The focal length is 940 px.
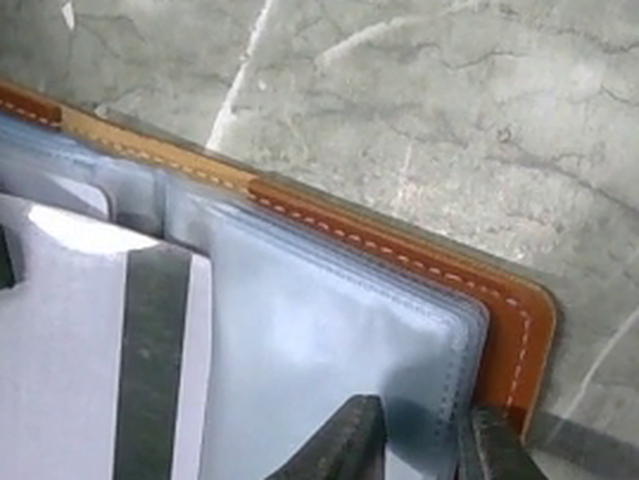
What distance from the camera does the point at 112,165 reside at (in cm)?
18.0

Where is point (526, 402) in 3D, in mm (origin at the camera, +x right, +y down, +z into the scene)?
(33, 26, 145)

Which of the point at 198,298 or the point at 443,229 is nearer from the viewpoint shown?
the point at 443,229

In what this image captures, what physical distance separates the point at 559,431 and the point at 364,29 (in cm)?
7.0

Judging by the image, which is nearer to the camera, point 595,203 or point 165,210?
point 595,203

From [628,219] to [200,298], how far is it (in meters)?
0.078

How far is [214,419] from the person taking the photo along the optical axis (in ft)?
0.581

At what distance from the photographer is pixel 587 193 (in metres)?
0.132

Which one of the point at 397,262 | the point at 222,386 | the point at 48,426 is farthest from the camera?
the point at 48,426

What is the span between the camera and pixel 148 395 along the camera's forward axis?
18.4 centimetres

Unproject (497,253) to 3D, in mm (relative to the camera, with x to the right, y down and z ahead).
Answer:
(28, 2, 143)

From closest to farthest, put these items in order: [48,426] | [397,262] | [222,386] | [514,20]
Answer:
[514,20], [397,262], [222,386], [48,426]

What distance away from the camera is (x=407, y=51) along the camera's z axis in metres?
0.142

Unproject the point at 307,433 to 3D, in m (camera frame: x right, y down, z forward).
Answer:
(-0.002, 0.034, 0.165)

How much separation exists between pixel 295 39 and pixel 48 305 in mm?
73

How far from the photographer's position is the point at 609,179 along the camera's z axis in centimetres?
13.0

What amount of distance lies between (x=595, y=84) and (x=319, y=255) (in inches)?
2.13

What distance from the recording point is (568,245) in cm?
13.6

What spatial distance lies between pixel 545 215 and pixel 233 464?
7.9 centimetres

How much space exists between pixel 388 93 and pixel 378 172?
0.042 ft

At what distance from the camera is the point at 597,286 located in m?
0.135

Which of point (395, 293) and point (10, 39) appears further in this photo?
point (10, 39)

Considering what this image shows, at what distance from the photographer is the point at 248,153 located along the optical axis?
0.543 feet
